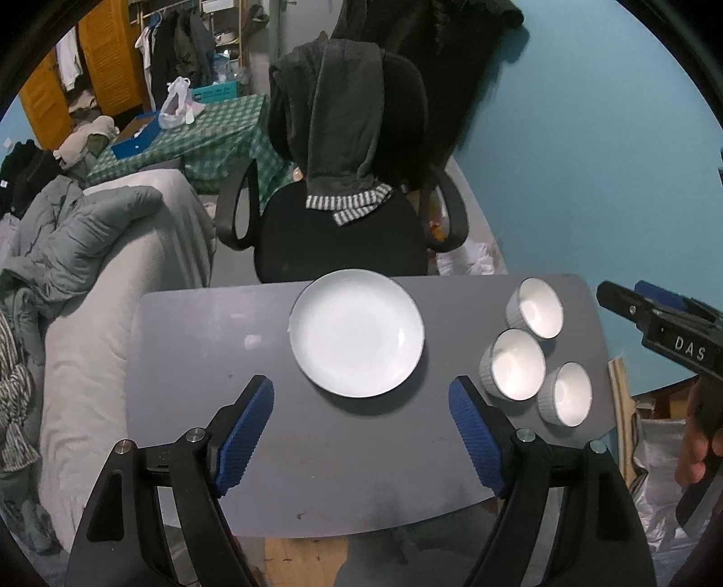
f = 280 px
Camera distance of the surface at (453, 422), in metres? approximately 0.355 m
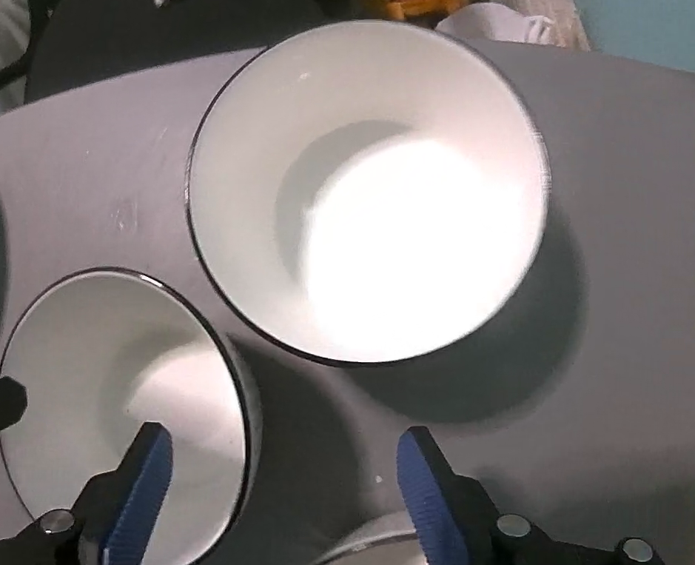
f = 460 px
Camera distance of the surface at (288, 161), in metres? approximately 0.166 m
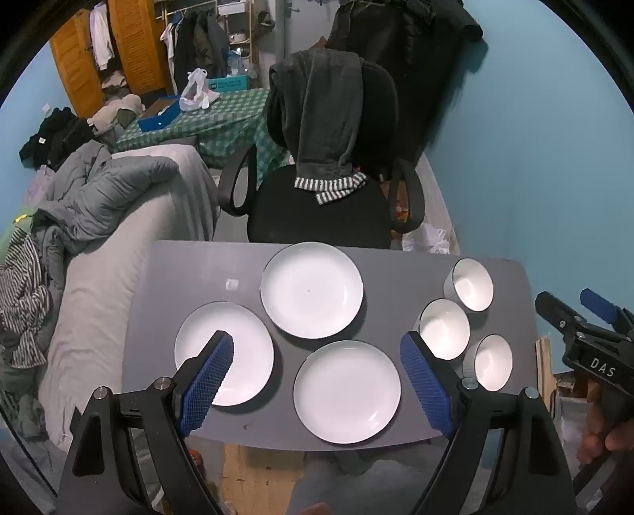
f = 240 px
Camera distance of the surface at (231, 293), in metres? approximately 0.417 m
